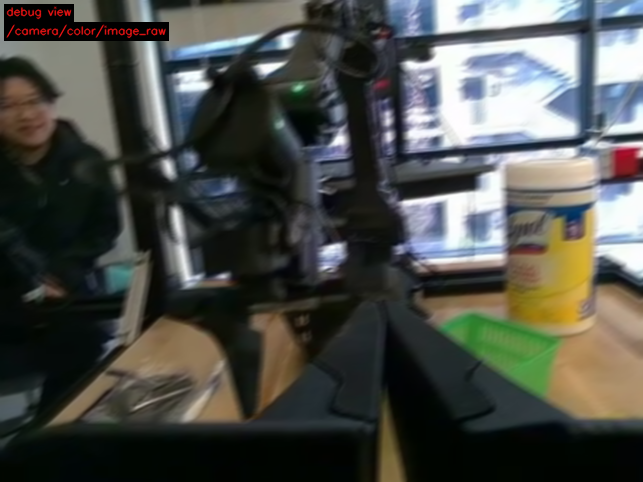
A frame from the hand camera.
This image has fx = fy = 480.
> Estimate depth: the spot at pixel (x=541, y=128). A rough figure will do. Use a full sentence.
Looking through the camera, the spot at pixel (x=541, y=128) is about 3.4 meters away.
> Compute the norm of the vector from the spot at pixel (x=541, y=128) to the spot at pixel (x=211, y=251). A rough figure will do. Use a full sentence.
The estimated distance from the spot at pixel (x=211, y=251) to the spot at pixel (x=541, y=128) is 3.6 meters.
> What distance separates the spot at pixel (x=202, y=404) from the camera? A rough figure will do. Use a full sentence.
The spot at pixel (x=202, y=404) is at a depth of 0.5 meters.
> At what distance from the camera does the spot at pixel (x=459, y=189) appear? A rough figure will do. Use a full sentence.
The range from the camera to the spot at pixel (x=459, y=189) is 1.2 meters.
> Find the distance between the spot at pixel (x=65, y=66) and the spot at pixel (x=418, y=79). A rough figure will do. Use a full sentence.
As the crow flies, the spot at pixel (x=65, y=66) to the spot at pixel (x=418, y=79) is 2.3 meters.
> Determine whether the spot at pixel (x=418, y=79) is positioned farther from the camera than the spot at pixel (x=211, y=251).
yes
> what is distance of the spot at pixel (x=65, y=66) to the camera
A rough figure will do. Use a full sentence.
Measured from the camera, the spot at pixel (x=65, y=66) is 2.9 meters away.
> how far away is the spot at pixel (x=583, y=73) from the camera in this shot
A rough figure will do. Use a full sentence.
The spot at pixel (x=583, y=73) lies at roughly 3.3 meters from the camera.
